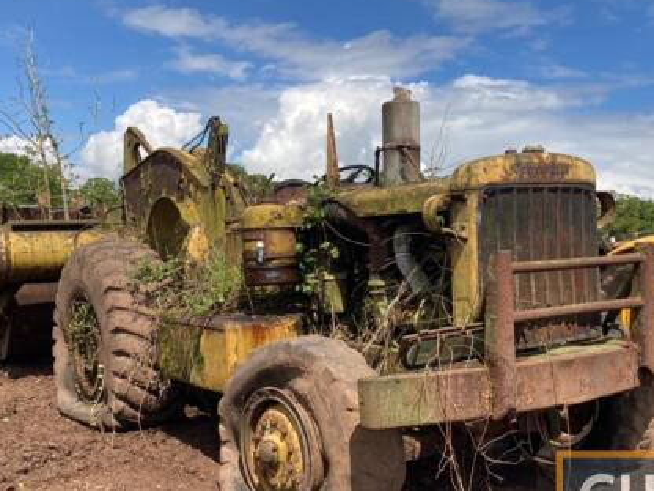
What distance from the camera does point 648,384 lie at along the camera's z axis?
15.0 ft

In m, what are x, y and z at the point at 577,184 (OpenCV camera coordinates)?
(1.34, -0.32, 4.44)

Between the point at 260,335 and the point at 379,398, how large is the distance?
4.24 ft

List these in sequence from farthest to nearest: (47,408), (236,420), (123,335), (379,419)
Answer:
(47,408), (123,335), (236,420), (379,419)

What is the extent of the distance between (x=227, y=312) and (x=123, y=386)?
0.93 meters

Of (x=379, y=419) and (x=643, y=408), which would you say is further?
(x=643, y=408)

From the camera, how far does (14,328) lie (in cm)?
831

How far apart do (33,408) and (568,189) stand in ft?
14.8

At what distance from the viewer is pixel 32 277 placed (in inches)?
302

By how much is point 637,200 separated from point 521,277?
36.3 metres

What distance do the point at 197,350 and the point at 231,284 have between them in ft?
1.82

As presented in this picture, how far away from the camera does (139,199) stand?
22.9 ft

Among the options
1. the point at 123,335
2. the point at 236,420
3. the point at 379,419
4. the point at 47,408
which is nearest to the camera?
the point at 379,419

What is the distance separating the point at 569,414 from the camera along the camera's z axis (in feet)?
16.3

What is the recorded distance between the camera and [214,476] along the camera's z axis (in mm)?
4968

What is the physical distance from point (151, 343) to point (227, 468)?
1.43 metres

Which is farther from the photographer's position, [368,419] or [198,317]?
[198,317]

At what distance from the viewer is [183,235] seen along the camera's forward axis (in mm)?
6566

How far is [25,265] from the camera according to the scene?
24.6 feet

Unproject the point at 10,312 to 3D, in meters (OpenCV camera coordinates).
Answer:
(-3.07, 0.65, 8.26)

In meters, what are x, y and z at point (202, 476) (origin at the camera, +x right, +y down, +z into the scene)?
(-0.74, 1.37, 4.99)

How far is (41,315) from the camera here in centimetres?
835
